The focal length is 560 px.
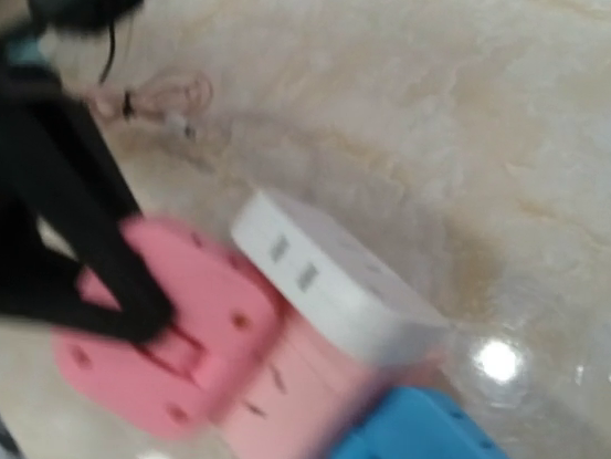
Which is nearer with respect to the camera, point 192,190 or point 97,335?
point 97,335

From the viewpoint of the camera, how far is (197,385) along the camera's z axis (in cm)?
16.8

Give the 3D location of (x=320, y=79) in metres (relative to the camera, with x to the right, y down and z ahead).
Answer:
(0.009, -0.086, 0.318)

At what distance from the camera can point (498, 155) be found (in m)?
0.257

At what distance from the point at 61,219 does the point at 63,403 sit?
0.171 m

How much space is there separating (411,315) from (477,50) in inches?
7.68

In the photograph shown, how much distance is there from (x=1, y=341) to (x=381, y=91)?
0.862 ft

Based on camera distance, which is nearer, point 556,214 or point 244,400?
point 244,400

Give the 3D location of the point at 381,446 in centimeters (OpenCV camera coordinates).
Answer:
(2.3, 6.4, 16.0)

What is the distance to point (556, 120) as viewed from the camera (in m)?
0.255

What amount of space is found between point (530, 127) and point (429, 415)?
162mm

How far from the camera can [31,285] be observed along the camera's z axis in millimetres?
157

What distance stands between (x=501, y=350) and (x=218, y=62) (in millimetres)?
249

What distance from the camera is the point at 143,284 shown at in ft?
0.508

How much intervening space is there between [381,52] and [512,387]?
0.643 ft

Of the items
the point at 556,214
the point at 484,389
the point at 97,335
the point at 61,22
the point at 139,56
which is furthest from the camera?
the point at 139,56

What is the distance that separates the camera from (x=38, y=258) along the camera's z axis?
0.177m

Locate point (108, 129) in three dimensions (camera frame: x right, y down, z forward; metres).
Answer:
(-0.131, -0.066, 0.362)

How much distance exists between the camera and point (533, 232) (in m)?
0.234

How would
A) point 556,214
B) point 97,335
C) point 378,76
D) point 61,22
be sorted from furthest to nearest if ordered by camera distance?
point 378,76 → point 556,214 → point 97,335 → point 61,22

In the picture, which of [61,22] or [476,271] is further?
[476,271]

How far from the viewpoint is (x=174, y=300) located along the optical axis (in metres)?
0.161

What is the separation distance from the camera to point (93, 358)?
6.57 inches
